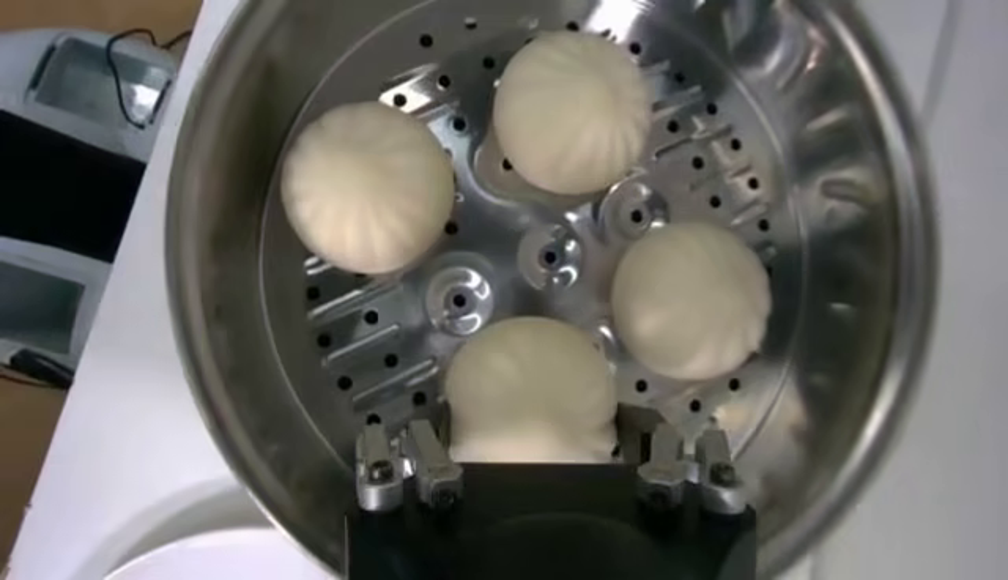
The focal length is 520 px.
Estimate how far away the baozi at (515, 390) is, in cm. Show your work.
Actual size ≈ 7.5 cm
Edge pixels: (444, 390), (615, 390)
Size in pixels = 615 - 444 = 171 px
Distance from the camera = focal length · actual size / size in pixels = 520 · 7.5 / 171 = 22.8 cm
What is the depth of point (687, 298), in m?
0.224
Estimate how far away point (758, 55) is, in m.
0.252
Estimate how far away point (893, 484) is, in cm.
38.4
